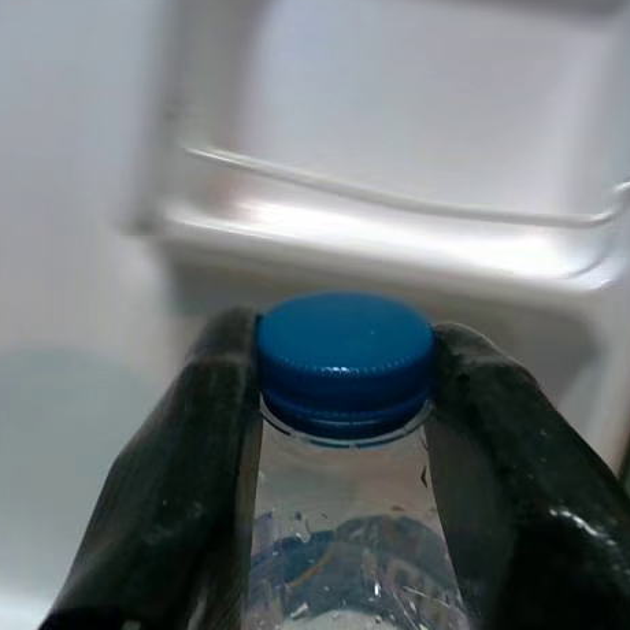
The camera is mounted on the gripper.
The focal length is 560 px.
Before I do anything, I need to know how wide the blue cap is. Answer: 2.6 cm.
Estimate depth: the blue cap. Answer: 8.0 cm.
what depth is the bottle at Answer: 8.1 cm.
